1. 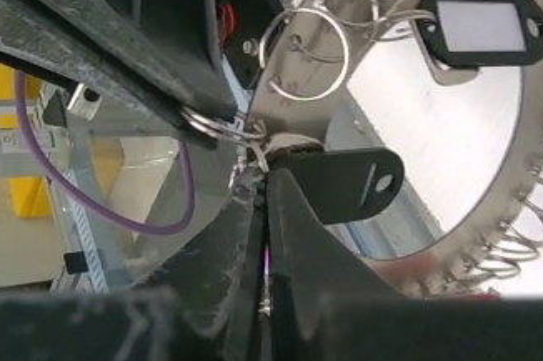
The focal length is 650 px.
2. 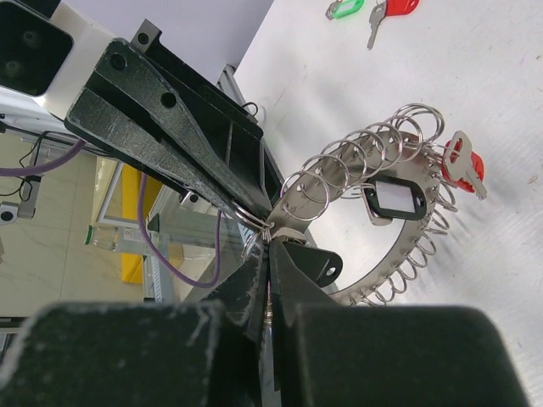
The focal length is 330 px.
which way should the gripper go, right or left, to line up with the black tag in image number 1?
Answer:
right
